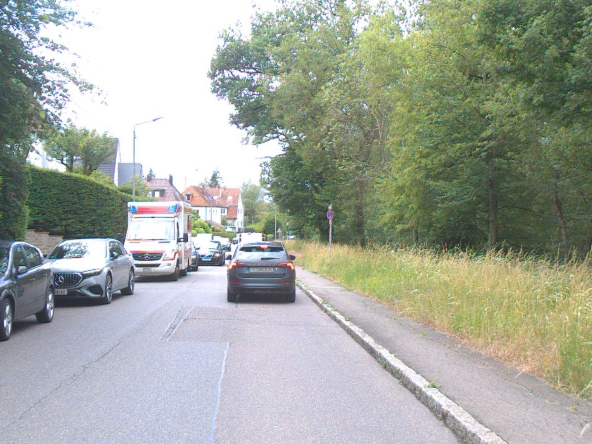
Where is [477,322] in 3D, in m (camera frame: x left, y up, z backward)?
(-2.67, -1.41, -11.42)

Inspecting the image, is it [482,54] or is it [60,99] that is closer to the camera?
[482,54]

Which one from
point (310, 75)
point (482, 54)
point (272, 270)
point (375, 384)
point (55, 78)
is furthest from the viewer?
point (310, 75)

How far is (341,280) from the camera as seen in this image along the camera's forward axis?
26160 mm

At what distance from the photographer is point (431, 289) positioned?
15834 millimetres

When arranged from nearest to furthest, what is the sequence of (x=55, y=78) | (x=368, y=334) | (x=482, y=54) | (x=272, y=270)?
1. (x=368, y=334)
2. (x=482, y=54)
3. (x=55, y=78)
4. (x=272, y=270)

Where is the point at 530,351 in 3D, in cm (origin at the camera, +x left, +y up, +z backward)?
(-283, -149, -937)

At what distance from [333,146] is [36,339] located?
33642 mm

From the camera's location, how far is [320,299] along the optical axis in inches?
744

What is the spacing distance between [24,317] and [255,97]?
1792 inches

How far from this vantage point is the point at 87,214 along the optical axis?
40353mm

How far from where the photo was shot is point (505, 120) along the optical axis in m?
21.2

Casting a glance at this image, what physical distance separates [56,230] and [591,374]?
3459 centimetres

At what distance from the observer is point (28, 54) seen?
1526 centimetres

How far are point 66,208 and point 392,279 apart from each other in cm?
2370

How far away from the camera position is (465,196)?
82.3 feet

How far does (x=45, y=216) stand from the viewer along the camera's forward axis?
38019mm

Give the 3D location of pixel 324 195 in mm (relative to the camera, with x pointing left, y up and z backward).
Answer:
(-1746, 1540, -47411)

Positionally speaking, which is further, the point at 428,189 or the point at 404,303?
the point at 428,189

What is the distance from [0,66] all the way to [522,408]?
49.2ft

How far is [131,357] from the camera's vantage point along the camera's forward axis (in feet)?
32.4

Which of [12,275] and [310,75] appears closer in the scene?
[12,275]

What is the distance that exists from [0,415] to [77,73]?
1103 centimetres
